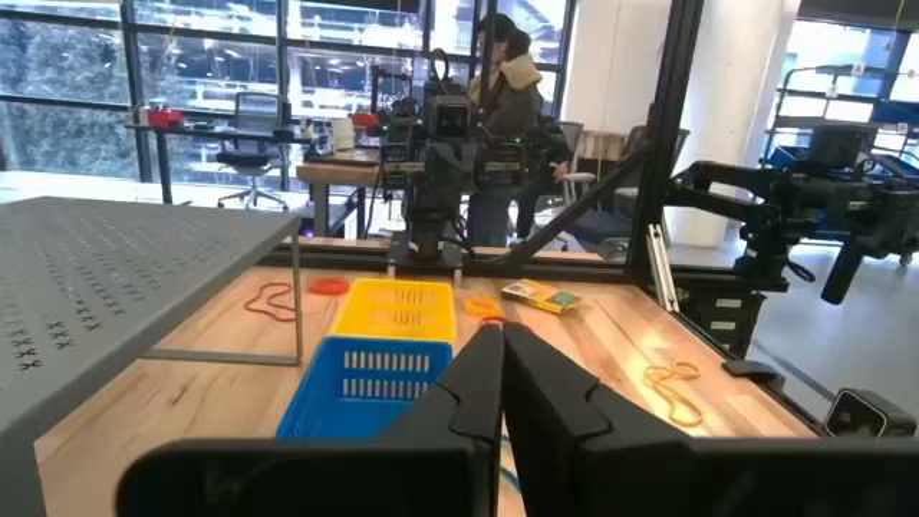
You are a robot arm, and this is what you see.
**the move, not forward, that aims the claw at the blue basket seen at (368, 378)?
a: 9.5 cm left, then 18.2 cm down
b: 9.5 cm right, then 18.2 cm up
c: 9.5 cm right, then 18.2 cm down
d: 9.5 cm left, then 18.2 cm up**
a: 9.5 cm left, then 18.2 cm down

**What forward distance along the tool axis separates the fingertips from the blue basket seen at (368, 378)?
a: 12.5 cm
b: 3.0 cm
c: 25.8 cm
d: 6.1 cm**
c: 25.8 cm

